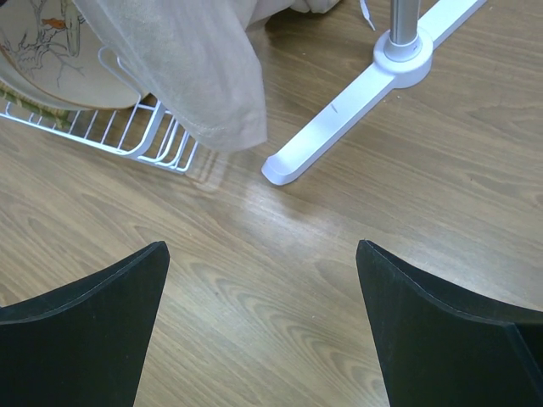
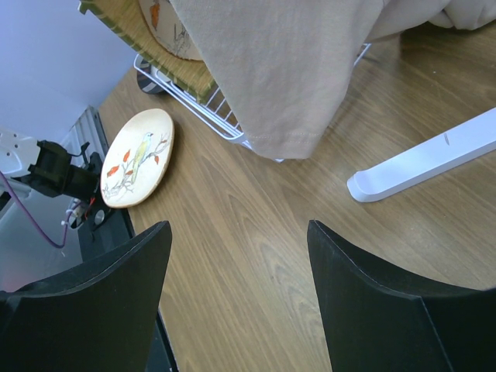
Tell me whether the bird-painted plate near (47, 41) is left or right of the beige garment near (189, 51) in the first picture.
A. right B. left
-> B. left
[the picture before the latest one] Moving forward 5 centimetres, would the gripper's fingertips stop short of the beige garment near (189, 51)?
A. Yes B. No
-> A. Yes
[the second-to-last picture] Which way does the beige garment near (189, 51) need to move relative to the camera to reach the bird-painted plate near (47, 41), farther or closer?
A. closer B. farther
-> B. farther
